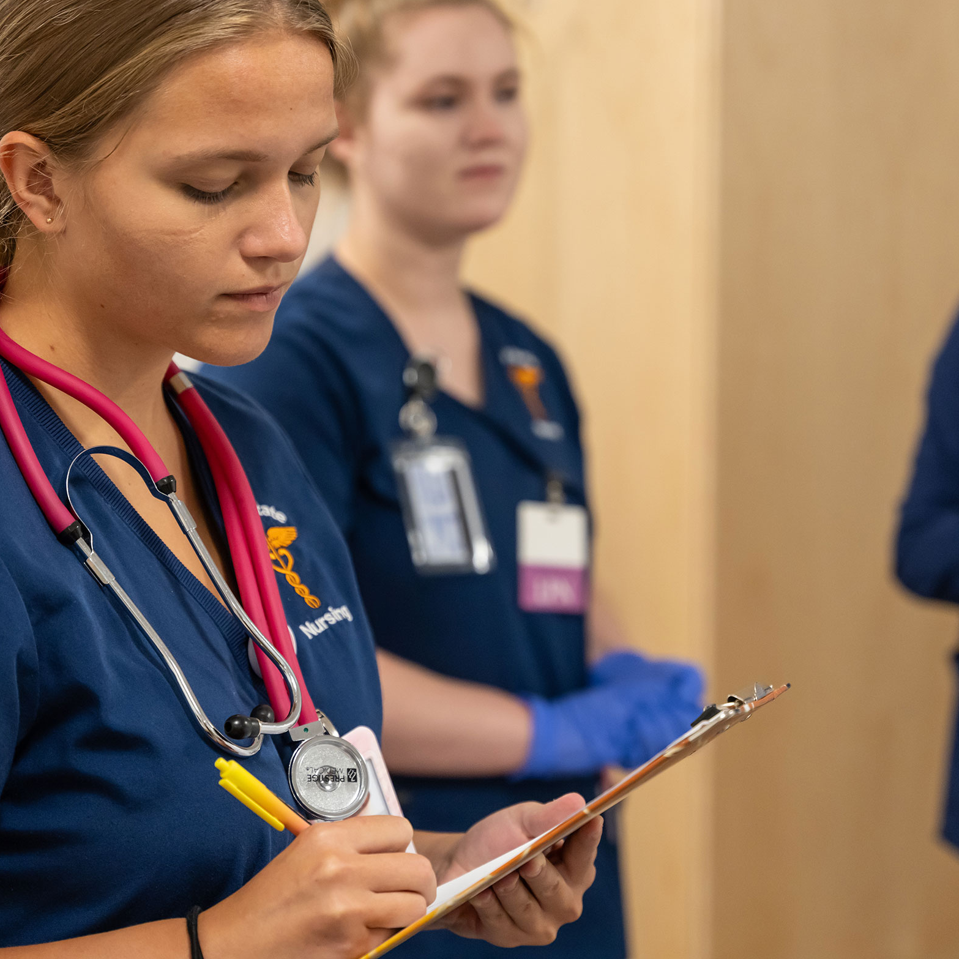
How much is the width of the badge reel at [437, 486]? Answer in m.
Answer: about 0.05 m
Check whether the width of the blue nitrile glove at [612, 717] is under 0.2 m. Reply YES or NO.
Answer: YES
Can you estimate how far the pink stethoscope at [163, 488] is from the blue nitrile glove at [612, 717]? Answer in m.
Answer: about 0.62 m
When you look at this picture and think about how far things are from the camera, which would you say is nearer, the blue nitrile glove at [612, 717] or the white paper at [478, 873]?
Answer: the white paper
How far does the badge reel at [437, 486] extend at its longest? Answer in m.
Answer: about 0.16 m
